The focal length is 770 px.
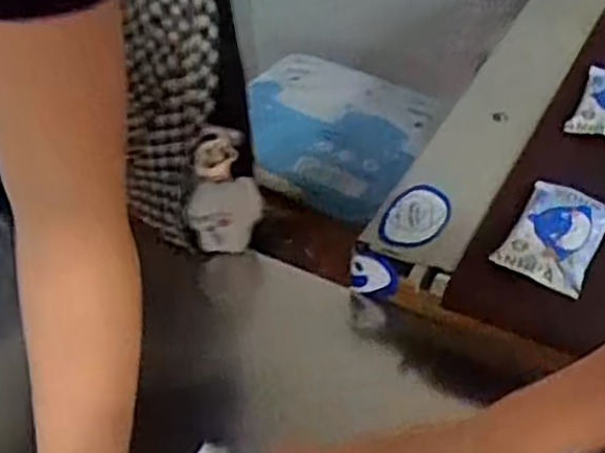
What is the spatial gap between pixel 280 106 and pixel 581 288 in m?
0.788

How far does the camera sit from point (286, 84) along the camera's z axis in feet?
4.797

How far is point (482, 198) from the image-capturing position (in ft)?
3.034

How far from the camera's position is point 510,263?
739mm

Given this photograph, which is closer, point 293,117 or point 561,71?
point 561,71

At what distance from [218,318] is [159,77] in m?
0.429

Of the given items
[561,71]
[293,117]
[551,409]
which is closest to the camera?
[551,409]

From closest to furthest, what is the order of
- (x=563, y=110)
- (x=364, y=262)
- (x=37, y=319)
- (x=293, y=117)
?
(x=37, y=319), (x=364, y=262), (x=563, y=110), (x=293, y=117)

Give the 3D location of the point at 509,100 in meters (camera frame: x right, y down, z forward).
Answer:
(0.272, -0.166, 1.009)

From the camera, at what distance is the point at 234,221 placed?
2.823 feet

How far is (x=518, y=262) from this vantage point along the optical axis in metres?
0.737

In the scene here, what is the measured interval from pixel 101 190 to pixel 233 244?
1.284 ft

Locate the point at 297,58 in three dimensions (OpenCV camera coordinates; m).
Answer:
(-0.010, -0.331, 1.521)

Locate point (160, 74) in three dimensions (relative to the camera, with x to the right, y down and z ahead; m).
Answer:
(-0.144, -0.154, 0.786)

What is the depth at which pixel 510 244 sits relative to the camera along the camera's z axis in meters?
0.753

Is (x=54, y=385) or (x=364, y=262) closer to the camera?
(x=54, y=385)

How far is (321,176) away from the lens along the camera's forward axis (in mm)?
1261

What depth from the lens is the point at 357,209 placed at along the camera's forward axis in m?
1.236

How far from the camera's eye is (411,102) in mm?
1424

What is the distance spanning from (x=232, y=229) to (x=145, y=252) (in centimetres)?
11.3

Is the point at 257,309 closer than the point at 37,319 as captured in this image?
No

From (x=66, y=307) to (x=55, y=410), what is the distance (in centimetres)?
7.1

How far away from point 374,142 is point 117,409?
85.6 centimetres
